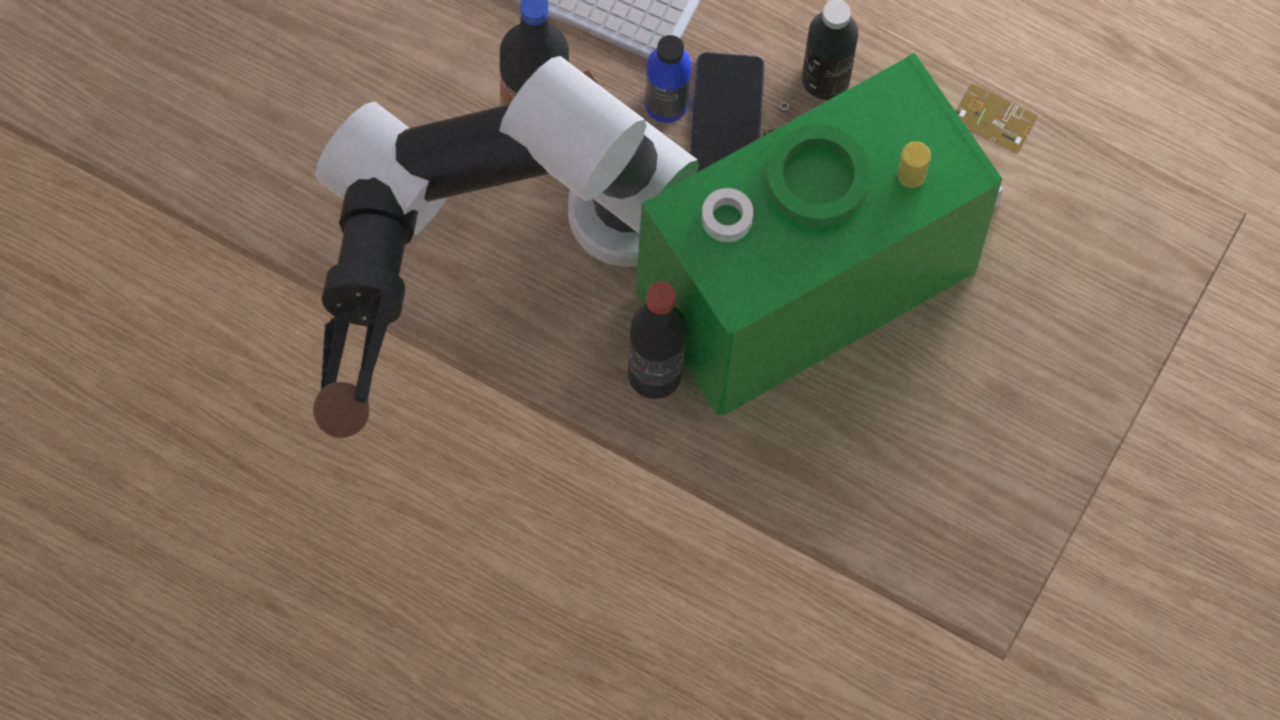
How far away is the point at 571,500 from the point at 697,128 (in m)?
0.766

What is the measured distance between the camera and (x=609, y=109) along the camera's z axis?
3.951 meters

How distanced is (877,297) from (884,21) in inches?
43.73

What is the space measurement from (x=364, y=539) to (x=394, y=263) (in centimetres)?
105.2

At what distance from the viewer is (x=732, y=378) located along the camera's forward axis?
13.808 ft

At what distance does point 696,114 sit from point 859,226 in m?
0.375

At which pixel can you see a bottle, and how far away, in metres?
[830, 51], 4.337 metres

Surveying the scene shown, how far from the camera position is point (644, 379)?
4266 millimetres

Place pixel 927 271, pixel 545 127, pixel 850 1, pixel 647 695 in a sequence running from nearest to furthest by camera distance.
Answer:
pixel 545 127 < pixel 927 271 < pixel 647 695 < pixel 850 1

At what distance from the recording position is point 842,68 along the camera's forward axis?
437.9 cm

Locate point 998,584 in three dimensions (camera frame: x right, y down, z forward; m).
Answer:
(0.389, 0.243, 4.247)

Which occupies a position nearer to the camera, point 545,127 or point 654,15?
point 545,127

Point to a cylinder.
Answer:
(914, 164)

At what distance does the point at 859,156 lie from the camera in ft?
13.541

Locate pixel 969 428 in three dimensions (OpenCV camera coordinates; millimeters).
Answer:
(363, 75, 4312)

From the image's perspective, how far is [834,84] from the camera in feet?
14.479

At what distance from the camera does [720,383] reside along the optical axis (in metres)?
4.218

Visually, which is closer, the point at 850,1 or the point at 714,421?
the point at 714,421

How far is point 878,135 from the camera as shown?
163.90 inches
